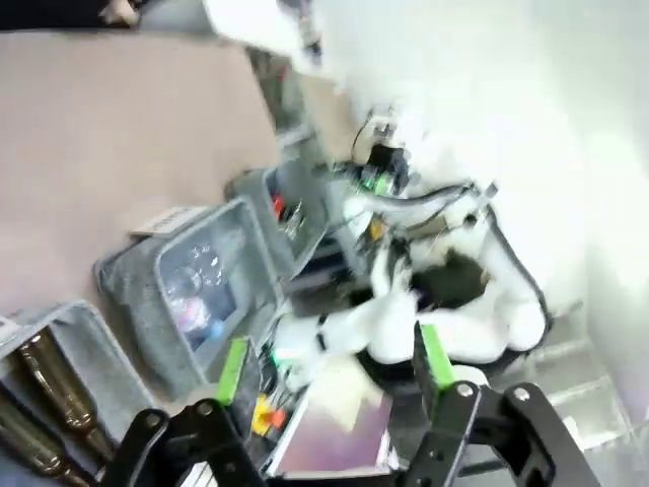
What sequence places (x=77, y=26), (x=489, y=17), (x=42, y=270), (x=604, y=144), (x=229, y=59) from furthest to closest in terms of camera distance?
(x=489, y=17)
(x=604, y=144)
(x=229, y=59)
(x=77, y=26)
(x=42, y=270)

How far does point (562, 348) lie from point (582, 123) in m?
2.29

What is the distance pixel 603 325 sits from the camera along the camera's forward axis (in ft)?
9.31

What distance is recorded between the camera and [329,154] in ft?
5.91

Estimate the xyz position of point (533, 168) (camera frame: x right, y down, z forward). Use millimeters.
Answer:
(1863, -715, 2868)

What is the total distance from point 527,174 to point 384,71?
1551 millimetres

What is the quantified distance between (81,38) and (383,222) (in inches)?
83.62

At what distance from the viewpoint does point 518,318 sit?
767 mm

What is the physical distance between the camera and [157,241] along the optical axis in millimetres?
420

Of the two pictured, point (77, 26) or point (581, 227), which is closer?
point (77, 26)

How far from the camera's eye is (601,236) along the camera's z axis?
254.8 cm

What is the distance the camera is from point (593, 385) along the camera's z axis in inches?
104.95

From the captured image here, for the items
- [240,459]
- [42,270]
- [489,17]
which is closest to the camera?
[240,459]

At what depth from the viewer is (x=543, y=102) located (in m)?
2.59

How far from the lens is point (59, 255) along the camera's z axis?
358mm

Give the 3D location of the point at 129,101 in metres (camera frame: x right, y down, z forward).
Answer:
(-0.320, -0.240, 0.509)

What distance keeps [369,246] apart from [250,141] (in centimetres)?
143.1

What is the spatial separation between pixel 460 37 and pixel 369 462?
3.02 metres

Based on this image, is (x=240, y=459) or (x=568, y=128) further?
(x=568, y=128)

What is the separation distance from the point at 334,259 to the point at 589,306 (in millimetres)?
2909

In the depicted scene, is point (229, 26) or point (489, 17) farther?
point (489, 17)

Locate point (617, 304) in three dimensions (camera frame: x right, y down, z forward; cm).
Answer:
(252.4, 48.2, 243.9)

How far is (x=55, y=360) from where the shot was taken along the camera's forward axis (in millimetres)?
281
